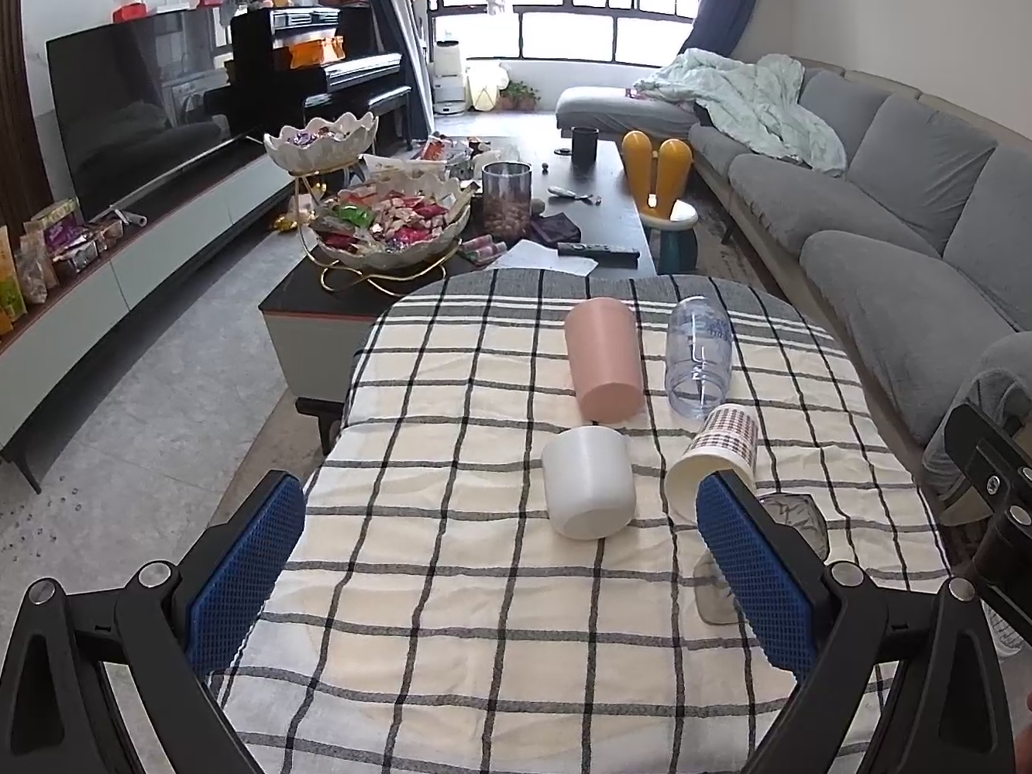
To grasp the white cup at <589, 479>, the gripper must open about 6 centimetres.
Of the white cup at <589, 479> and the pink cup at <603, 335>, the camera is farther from the pink cup.
